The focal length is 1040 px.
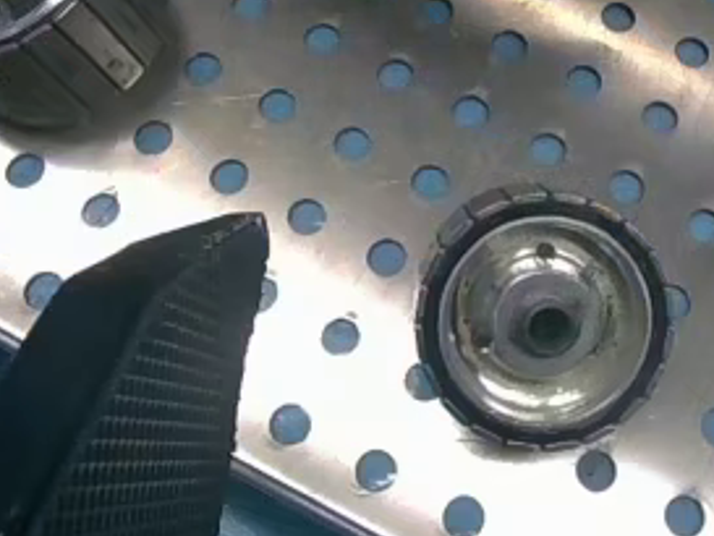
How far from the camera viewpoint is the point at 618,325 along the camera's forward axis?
0.507 ft

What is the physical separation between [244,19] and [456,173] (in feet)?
0.168

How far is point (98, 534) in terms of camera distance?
72mm

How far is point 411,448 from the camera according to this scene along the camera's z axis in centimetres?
17.5

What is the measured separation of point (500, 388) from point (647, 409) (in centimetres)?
3.5

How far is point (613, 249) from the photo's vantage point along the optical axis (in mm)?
153

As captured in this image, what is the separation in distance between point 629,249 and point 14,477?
105mm

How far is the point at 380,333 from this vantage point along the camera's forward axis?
0.181m

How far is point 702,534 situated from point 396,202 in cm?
7.6

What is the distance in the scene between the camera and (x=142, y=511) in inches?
3.13

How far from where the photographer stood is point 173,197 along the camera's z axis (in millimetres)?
189

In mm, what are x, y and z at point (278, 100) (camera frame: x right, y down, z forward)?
(-14, -31, 194)

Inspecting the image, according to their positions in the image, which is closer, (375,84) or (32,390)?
(32,390)

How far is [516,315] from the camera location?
15.5 centimetres

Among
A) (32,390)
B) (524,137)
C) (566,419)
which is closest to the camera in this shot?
(32,390)

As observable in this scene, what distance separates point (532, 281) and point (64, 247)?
83 millimetres

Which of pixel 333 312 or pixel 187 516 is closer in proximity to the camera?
pixel 187 516

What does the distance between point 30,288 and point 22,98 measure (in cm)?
3.2

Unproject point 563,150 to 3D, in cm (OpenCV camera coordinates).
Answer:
(3.9, -2.2, 19.0)

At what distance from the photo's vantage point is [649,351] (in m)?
0.152

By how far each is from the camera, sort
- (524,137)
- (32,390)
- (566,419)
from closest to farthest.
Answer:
(32,390) < (566,419) < (524,137)

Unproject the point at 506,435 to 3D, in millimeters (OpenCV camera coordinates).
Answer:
(22, 24, 155)

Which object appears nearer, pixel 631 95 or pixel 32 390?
pixel 32 390
